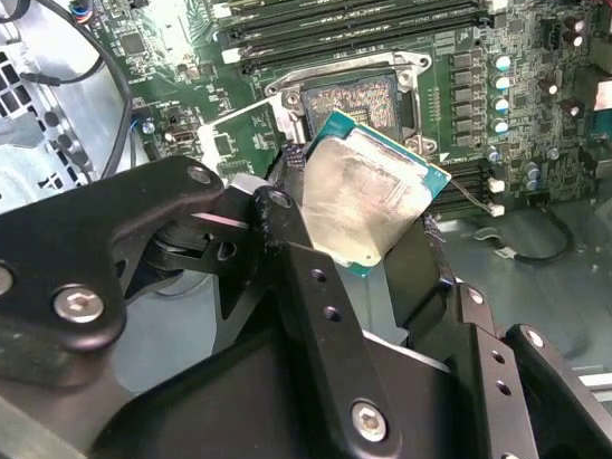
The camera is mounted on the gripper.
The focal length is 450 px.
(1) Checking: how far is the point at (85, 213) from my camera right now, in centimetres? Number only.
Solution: 7.7
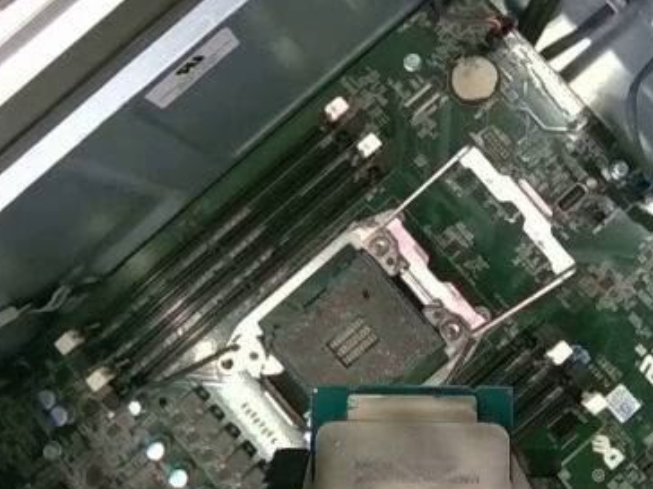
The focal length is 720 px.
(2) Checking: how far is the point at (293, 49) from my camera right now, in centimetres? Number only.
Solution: 24.8
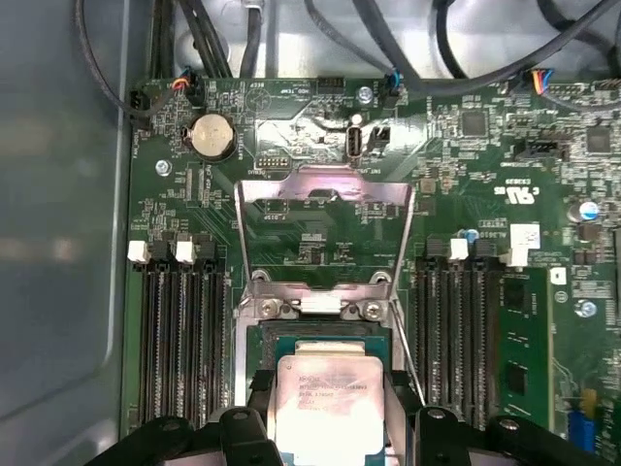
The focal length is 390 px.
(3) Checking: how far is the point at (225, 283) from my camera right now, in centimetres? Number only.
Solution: 17.6
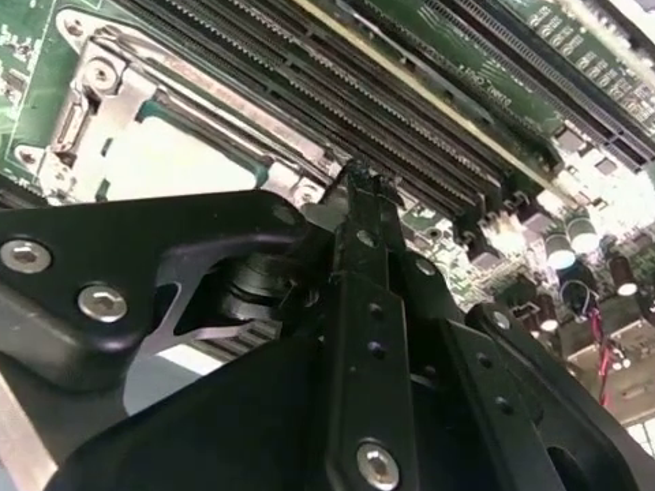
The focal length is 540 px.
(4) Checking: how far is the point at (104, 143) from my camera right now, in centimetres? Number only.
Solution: 16.4
